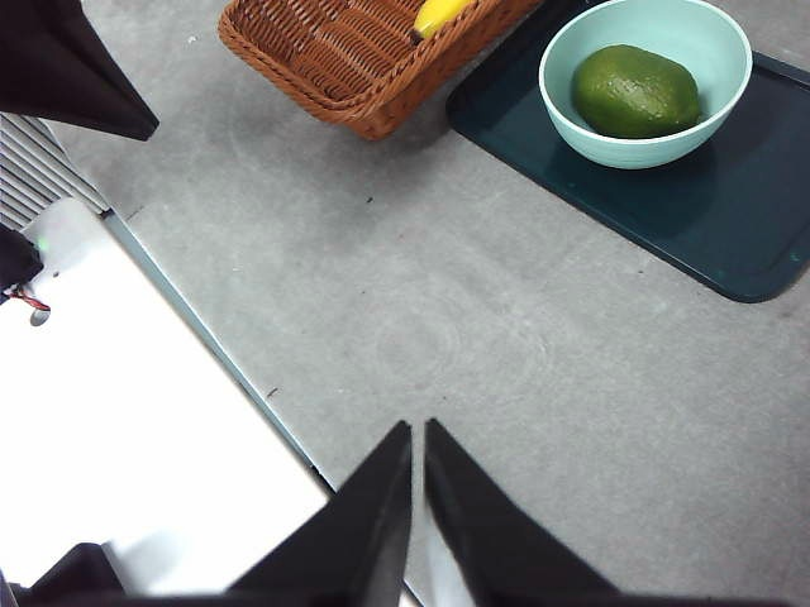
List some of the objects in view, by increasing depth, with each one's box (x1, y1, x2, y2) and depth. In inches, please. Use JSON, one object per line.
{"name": "green avocado", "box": [572, 44, 701, 139], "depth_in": 13.7}
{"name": "dark tray", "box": [448, 0, 810, 302], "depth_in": 13.8}
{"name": "light green bowl", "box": [539, 0, 753, 168], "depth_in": 14.3}
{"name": "brown wicker basket", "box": [219, 0, 540, 140], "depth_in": 19.3}

